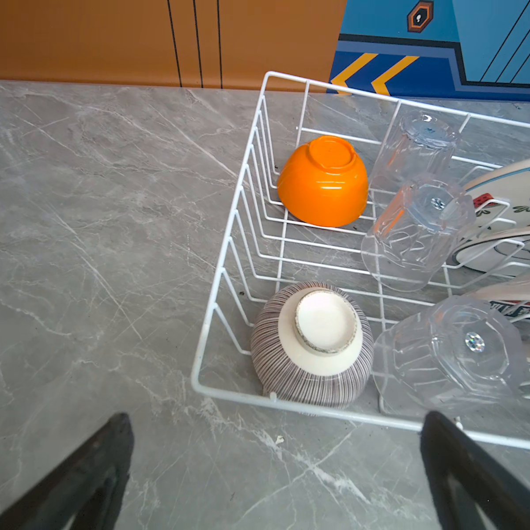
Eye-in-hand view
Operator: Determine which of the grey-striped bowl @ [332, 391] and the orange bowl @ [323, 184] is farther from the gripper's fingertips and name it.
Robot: orange bowl
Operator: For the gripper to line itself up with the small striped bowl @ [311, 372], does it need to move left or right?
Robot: right
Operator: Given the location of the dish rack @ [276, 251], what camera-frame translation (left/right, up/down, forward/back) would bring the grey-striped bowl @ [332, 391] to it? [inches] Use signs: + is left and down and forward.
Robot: (+1.7, -4.1, +5.1)
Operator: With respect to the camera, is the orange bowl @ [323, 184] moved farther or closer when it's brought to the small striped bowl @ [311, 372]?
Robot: closer
